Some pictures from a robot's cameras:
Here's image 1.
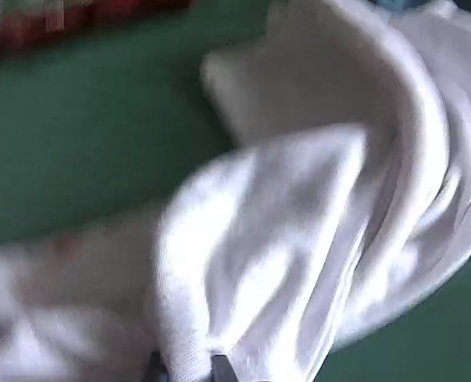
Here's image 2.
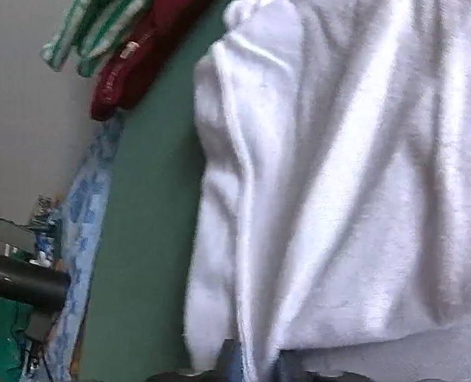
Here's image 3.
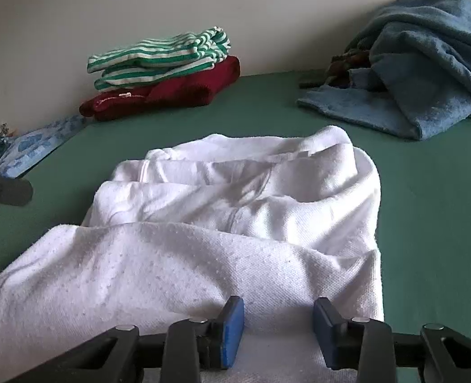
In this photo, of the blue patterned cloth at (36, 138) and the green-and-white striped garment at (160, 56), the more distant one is the blue patterned cloth.
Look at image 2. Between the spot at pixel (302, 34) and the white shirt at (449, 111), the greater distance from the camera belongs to the spot at pixel (302, 34).
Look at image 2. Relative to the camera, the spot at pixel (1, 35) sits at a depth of 67.3 centimetres.
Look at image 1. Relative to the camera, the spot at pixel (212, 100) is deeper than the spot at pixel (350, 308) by 16.2 centimetres.
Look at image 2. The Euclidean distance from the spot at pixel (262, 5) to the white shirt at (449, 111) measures 15.9 centimetres.
